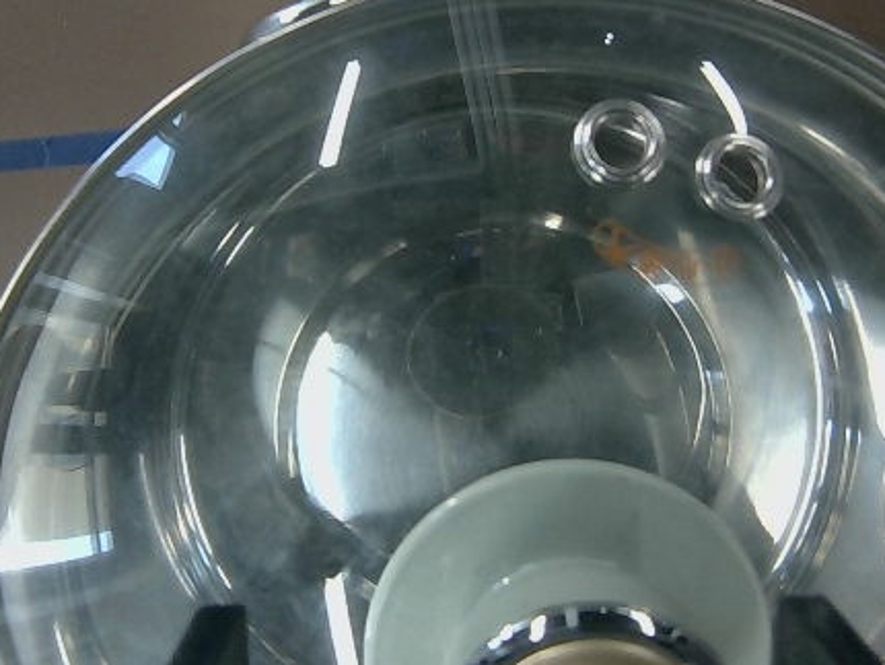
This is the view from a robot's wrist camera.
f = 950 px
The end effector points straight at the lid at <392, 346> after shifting 0.025 meters left and 0.028 meters up.
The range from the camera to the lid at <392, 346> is 0.271 meters.
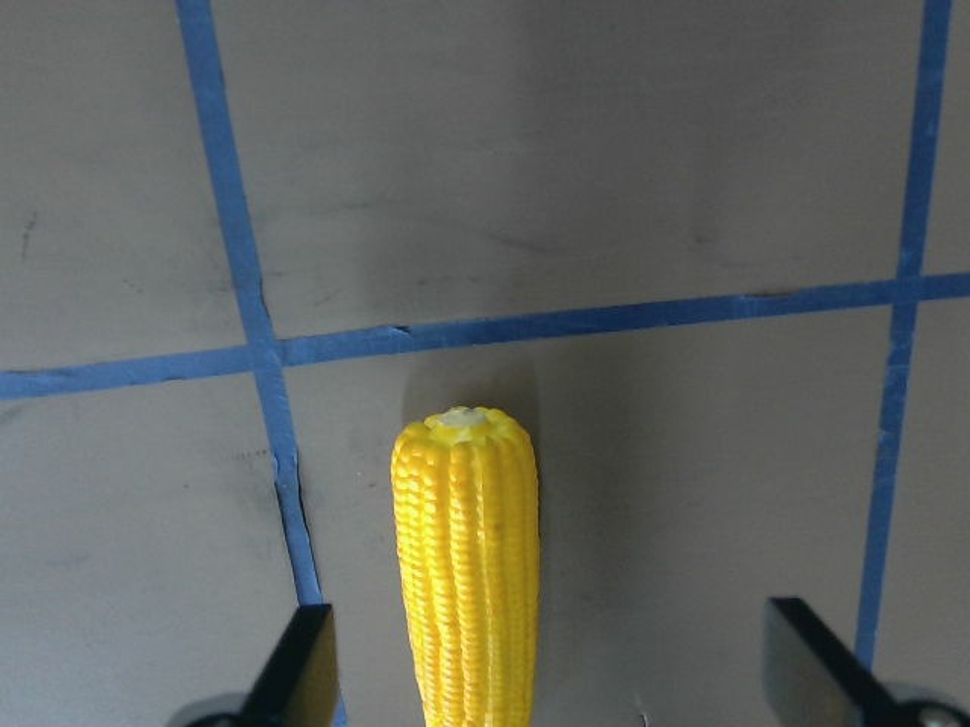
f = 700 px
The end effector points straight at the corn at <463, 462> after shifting 0.021 meters left and 0.020 meters up.
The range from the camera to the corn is 0.224 meters.
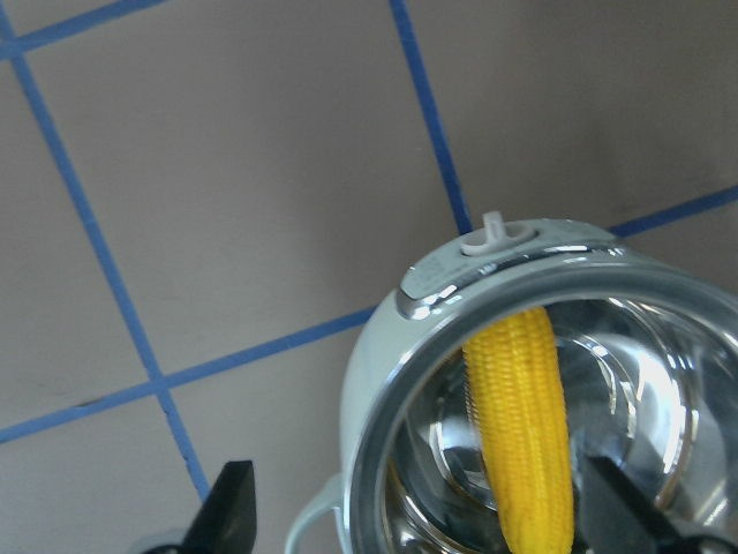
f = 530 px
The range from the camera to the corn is 0.291 meters.
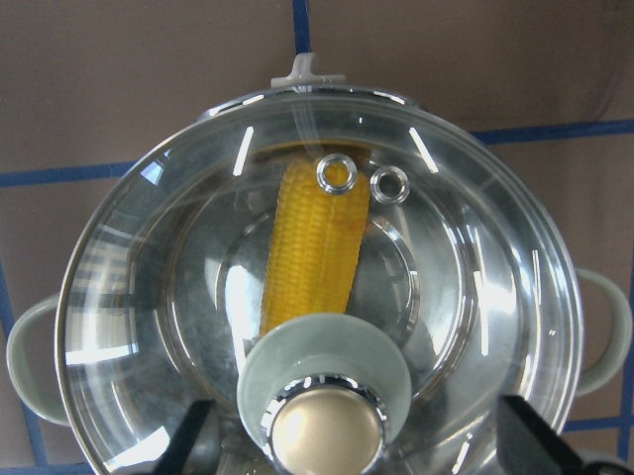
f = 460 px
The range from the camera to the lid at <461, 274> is 0.275 meters.
